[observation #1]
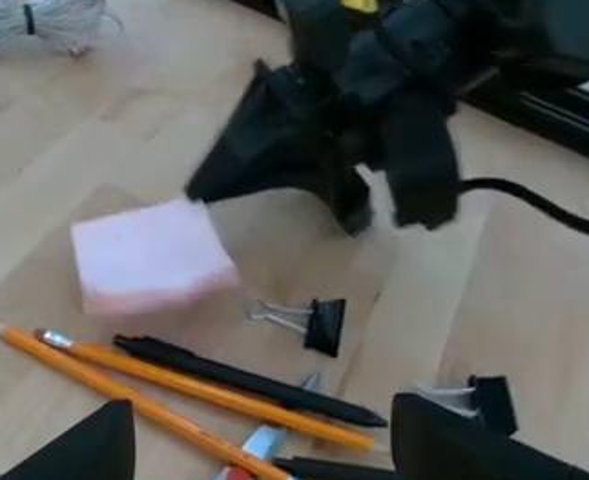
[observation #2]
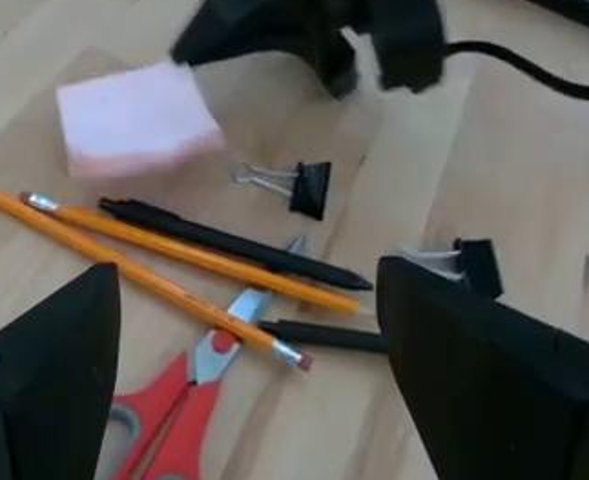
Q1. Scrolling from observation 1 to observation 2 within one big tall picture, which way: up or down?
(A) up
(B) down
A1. (B)

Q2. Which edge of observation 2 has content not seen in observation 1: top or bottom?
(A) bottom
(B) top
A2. (A)

